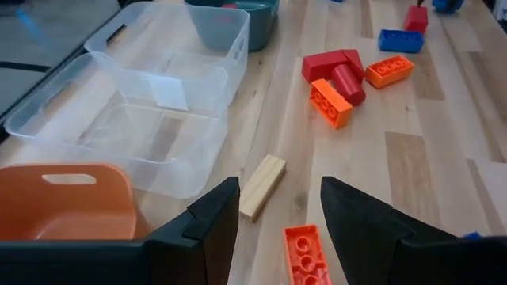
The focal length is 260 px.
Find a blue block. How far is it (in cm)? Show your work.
Location: (397, 40)
Edges: (379, 39), (423, 42)
Size in the image = sqrt((423 - 379)^2 + (42 - 39)^2) = 44 px
Physical size: about 6.9 cm
Depth = focal length * physical size / size in the image = 260 * 6.9 / 44 = 40.8 cm
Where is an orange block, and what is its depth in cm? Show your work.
Location: (328, 101)
Edges: (311, 85), (347, 121)
Size in the image = sqrt((347 - 311)^2 + (121 - 85)^2) = 51 px
Physical size: about 6.9 cm
Depth = focal length * physical size / size in the image = 260 * 6.9 / 51 = 35.2 cm
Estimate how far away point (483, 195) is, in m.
0.272
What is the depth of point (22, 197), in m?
0.235
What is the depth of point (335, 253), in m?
0.243
